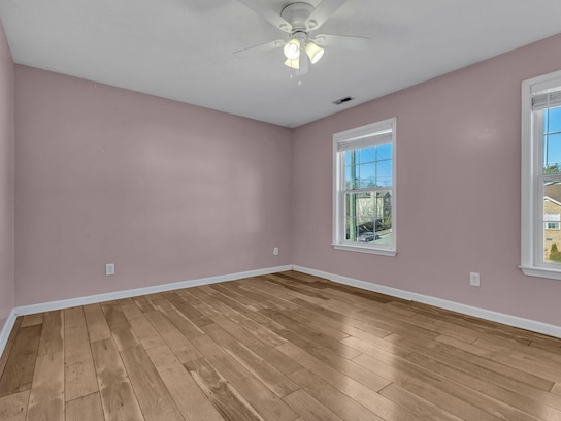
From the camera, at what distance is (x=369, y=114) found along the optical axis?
12.2ft

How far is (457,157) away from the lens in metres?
2.86

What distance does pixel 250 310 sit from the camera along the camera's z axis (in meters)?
3.00

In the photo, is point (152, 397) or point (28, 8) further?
point (28, 8)

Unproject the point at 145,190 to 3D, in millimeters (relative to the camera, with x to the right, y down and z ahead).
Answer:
(-1628, -243, 3575)

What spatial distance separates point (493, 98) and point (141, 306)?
13.1ft

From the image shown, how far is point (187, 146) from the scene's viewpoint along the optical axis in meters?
3.89

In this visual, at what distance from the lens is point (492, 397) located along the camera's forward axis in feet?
5.10

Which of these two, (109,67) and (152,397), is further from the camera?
(109,67)

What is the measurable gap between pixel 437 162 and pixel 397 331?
5.82ft

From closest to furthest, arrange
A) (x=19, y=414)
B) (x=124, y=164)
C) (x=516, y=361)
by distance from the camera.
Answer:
(x=19, y=414), (x=516, y=361), (x=124, y=164)

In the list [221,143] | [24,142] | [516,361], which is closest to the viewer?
[516,361]

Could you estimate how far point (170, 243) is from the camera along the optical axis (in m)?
3.75

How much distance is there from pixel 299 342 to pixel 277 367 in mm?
401

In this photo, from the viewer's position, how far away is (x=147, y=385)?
174cm

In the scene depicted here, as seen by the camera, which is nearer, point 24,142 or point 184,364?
point 184,364

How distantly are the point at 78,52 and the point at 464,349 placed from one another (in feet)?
13.2

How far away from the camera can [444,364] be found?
1892 mm

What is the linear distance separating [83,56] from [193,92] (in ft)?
3.62

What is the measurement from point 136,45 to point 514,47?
323cm

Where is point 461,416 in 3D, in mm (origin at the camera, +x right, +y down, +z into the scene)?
(907, 1030, 1421)

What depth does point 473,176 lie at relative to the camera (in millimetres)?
2737

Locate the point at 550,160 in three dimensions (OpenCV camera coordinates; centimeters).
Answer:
(226, -42, 236)
